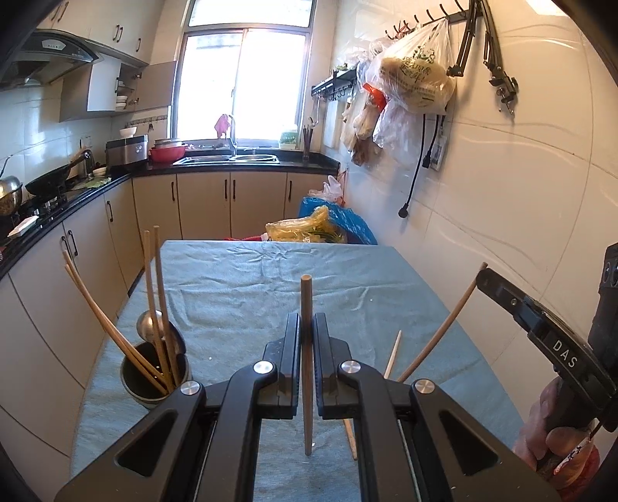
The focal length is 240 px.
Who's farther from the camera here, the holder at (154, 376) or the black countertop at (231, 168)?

the black countertop

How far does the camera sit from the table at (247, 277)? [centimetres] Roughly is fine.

Roughly 51 cm.

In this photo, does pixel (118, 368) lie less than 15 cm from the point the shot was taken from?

No.

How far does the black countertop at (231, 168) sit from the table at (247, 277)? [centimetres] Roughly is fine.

Best guess: 111 cm.

